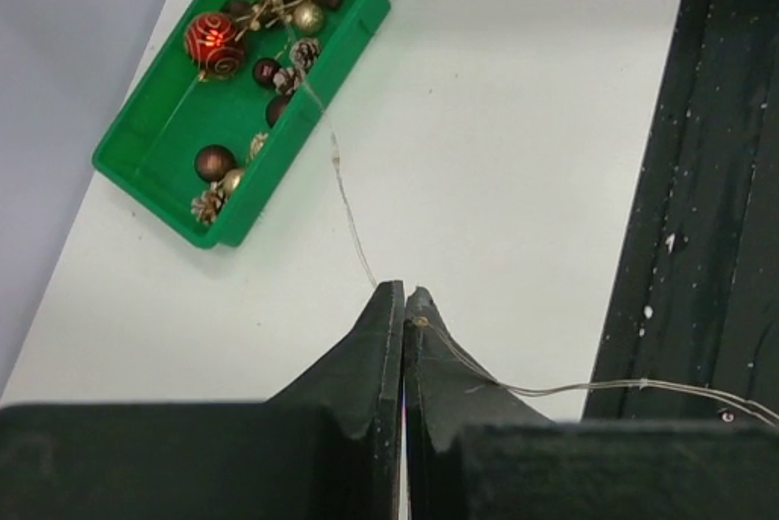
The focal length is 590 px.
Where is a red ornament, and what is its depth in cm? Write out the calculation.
Pixel: (214, 47)
Opposite edges: (193, 20), (239, 66)
Span in pixels = √((239 − 193)² + (66 − 20)²) = 65 px
True span ≈ 7.6 cm
Depth = focal length × true span / span in pixels = 590 × 7.6 / 65 = 69.0 cm
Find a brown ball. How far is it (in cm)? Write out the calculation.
Pixel: (214, 161)
Opposite edges: (199, 174), (228, 149)
Span in pixels = √((228 − 199)² + (174 − 149)²) = 38 px
True span ≈ 4.4 cm
Depth = focal length × true span / span in pixels = 590 × 4.4 / 38 = 68.3 cm
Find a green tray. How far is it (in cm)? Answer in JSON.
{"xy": [173, 115], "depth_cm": 78.9}
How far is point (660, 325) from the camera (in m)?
0.492
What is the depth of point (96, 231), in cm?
79.0
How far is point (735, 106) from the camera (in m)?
0.518
